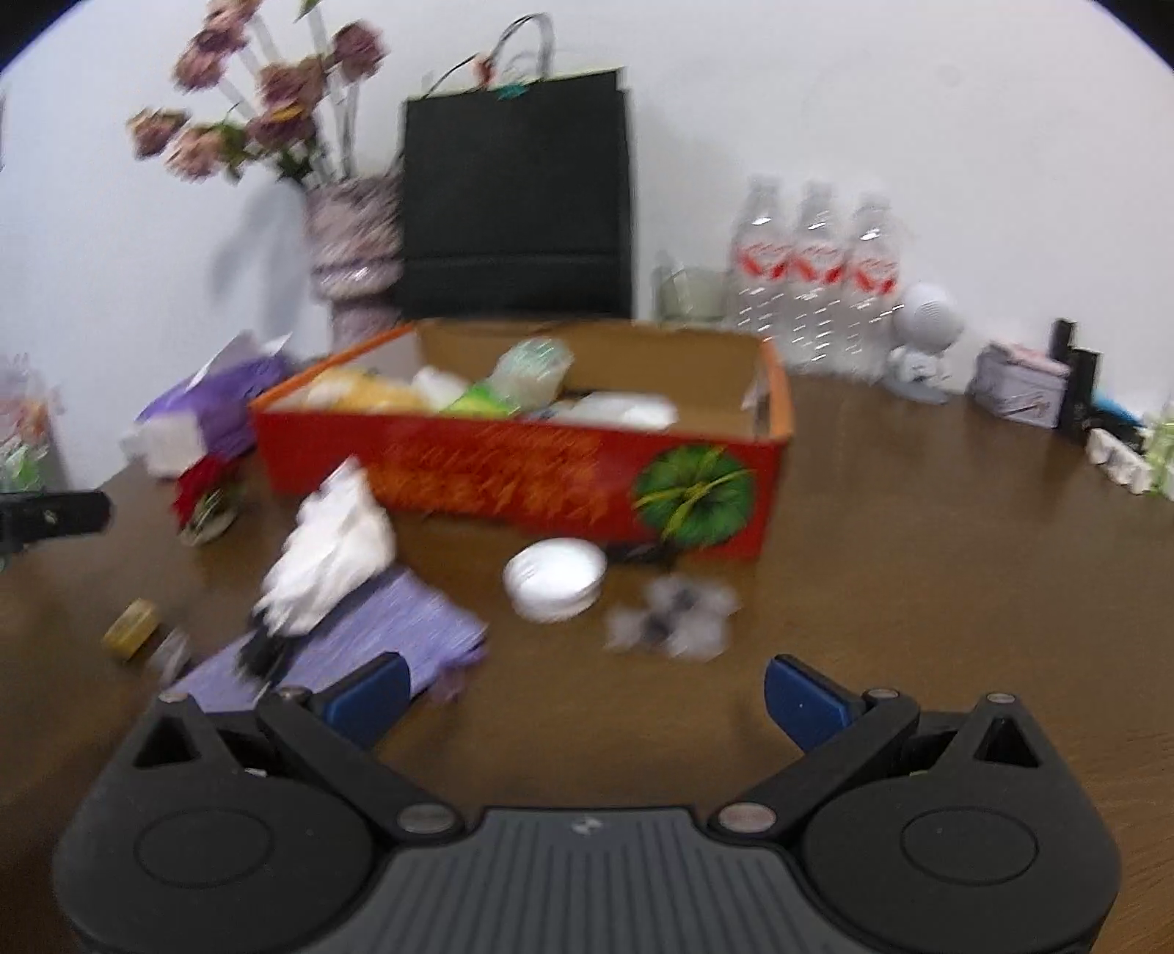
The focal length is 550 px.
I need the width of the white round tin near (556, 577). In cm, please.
4.6 centimetres
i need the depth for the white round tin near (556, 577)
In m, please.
0.241 metres
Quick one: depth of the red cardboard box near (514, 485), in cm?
27.7 centimetres
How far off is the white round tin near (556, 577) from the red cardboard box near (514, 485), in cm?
6.1 centimetres
